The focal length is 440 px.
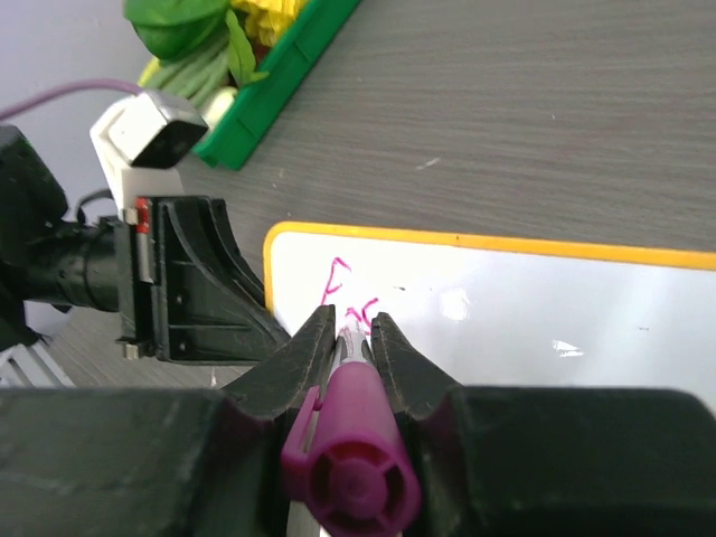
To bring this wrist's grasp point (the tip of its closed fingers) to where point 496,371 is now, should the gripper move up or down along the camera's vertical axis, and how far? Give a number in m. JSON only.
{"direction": "down", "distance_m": 0.028}

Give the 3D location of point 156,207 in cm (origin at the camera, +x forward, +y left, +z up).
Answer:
(24.9, 11.6, 3.5)

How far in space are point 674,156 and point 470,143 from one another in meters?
0.15

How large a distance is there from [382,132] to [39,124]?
1.497 feet

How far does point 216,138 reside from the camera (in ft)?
1.64

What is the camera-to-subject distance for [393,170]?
0.43 metres

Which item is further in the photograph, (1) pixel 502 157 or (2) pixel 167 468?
(1) pixel 502 157

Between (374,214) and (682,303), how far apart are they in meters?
0.29

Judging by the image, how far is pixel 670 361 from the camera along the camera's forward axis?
0.503 ft

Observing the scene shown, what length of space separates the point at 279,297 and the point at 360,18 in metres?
0.46

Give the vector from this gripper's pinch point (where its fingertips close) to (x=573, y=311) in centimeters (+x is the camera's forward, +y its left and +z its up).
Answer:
(2.0, -8.6, 0.1)

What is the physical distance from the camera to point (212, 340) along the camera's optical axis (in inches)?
10.57

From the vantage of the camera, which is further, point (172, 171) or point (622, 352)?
point (172, 171)

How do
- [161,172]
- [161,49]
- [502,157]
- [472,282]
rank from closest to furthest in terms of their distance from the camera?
[472,282] < [161,172] < [502,157] < [161,49]

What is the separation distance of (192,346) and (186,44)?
0.40 m

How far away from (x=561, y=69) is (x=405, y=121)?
5.82 inches

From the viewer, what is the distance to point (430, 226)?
0.38 meters

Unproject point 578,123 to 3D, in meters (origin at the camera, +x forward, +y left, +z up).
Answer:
(0.351, -0.177, 0.117)

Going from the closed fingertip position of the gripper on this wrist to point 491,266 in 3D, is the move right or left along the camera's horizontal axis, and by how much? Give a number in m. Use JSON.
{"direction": "right", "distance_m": 0.059}

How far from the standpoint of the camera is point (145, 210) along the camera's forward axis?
0.25 m

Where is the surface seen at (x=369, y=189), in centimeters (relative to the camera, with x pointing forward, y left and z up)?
(43.1, -1.0, 7.7)

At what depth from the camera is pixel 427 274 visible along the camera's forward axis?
0.20 m

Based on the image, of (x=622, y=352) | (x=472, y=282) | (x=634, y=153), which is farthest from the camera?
(x=634, y=153)

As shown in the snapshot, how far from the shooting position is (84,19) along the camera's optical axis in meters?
0.57

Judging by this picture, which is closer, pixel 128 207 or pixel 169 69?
pixel 128 207

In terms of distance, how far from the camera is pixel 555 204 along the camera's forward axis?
0.33 m

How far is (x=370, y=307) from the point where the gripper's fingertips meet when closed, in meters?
0.08
